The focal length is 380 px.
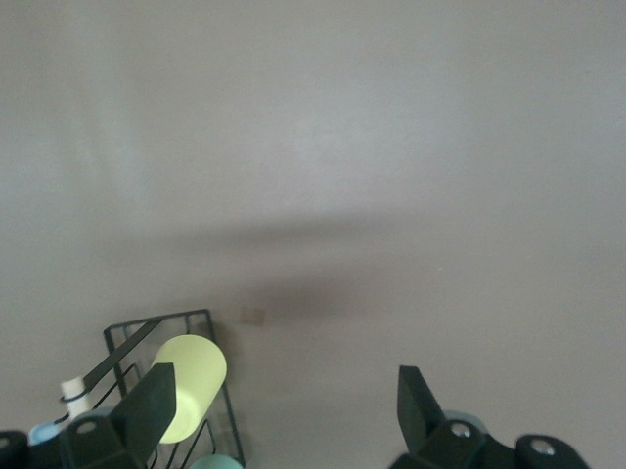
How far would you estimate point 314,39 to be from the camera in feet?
1.391

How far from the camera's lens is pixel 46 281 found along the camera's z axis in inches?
18.18

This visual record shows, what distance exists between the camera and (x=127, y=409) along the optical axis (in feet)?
0.379

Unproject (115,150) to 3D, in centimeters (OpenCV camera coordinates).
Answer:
(-23.3, -10.0, 44.0)

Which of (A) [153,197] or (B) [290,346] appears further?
(B) [290,346]

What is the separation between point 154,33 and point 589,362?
26.14 inches

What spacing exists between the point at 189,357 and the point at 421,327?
277 millimetres

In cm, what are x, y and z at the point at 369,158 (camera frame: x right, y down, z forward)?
(6.3, -9.1, 44.4)

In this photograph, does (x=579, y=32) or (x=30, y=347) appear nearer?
(x=579, y=32)

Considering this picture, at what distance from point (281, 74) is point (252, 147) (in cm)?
8.8

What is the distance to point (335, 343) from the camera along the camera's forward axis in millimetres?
477

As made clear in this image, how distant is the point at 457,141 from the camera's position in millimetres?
442

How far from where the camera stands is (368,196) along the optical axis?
45.1 cm

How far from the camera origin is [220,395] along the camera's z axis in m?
0.486

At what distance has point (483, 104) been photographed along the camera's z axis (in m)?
0.436

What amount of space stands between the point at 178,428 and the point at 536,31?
1.809 feet

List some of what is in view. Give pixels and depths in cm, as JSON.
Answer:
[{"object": "yellow cup", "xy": [191, 384], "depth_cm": 33.8}]

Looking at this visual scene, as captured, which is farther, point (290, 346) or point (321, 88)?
point (290, 346)
